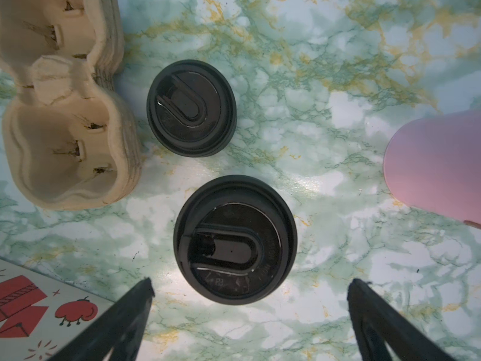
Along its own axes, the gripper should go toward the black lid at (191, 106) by 5.1 centimeters to the left and 5.7 centimeters up.
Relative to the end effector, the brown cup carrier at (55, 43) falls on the left.
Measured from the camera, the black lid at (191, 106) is 18.8 centimeters away.
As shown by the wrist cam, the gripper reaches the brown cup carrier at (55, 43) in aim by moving up.
